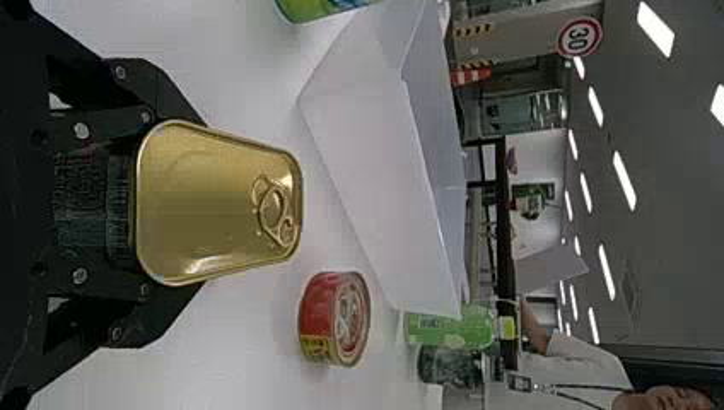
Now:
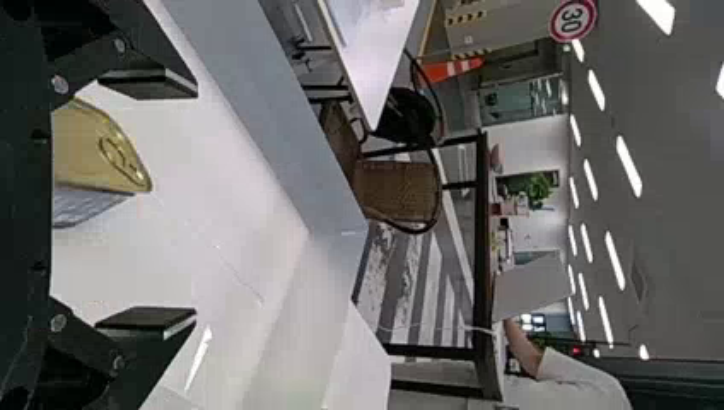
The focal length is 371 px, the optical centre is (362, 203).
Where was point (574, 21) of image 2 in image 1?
[580, 39]
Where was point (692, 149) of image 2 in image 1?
[684, 166]
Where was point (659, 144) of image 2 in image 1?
[654, 161]
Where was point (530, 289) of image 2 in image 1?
[548, 270]
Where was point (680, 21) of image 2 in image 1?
[678, 45]
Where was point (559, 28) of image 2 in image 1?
[565, 45]
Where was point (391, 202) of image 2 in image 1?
hidden
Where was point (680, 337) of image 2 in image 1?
[666, 345]
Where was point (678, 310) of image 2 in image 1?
[665, 318]
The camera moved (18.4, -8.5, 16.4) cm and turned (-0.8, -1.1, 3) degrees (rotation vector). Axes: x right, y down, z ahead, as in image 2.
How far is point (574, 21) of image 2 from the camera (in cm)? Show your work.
Same point in image 1: (580, 39)
Lens distortion: small
With the camera's turn undone = (580, 39) rotated by (0.8, 1.1, -3) degrees = (582, 19)
Parallax in x = 582 - 574 = 8 px, too small to triangulate
Depth by eye ≈ 395.7 cm
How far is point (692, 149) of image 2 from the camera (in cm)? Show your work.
Same point in image 1: (684, 166)
Lens distortion: small
With the camera's turn undone = (684, 166) rotated by (0.8, 1.1, -3) degrees = (695, 143)
Parallax in y = 143 - 149 = -6 px, too small to triangulate
Depth by eye ≈ 369.9 cm
